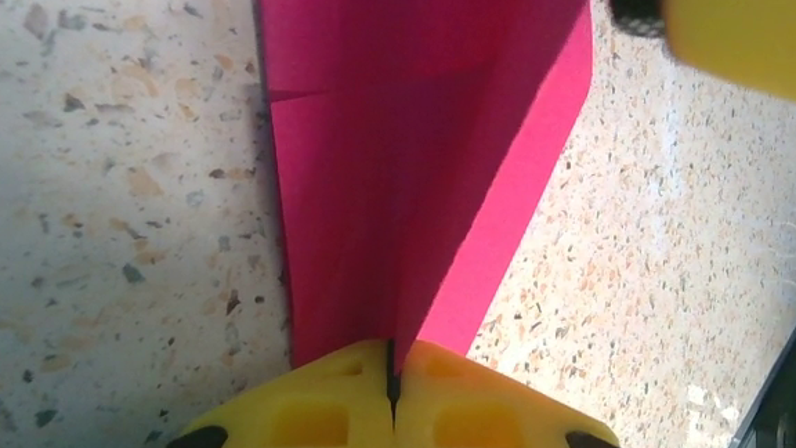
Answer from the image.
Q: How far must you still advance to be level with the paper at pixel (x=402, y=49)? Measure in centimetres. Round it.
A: 3
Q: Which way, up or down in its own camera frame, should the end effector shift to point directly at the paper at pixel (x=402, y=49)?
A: up
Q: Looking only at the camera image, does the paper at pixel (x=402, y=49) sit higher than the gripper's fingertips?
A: yes
